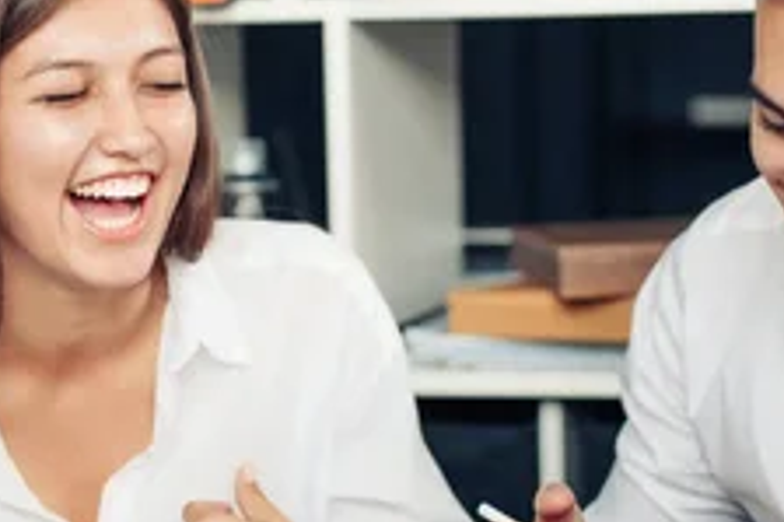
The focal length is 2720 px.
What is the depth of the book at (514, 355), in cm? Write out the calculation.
Endpoints: (405, 345), (622, 347)
Real span ≈ 21.2 cm
Apparent span = sqrt((622 - 405)^2 + (347 - 345)^2) = 217 px
Depth = focal length * real span / apparent span = 2720 * 21.2 / 217 = 265.7 cm
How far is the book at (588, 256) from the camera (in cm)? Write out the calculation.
Endpoints: (512, 239), (681, 231)
Real span ≈ 16.4 cm
Apparent span = sqrt((681 - 512)^2 + (239 - 231)^2) = 169 px
Depth = focal length * real span / apparent span = 2720 * 16.4 / 169 = 264.0 cm
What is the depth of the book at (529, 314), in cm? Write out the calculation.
Endpoints: (447, 303), (631, 323)
Real span ≈ 18.1 cm
Apparent span = sqrt((631 - 447)^2 + (323 - 303)^2) = 185 px
Depth = focal length * real span / apparent span = 2720 * 18.1 / 185 = 266.1 cm
